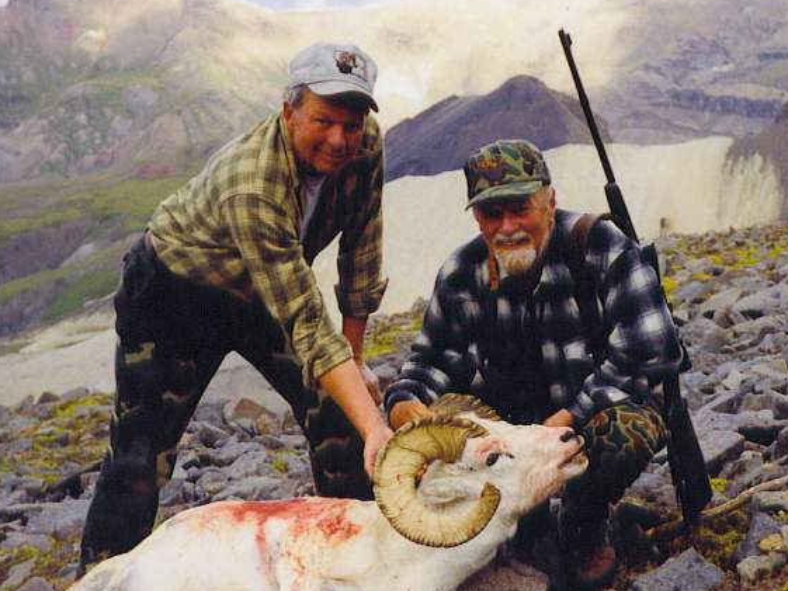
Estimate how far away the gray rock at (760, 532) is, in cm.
619.1
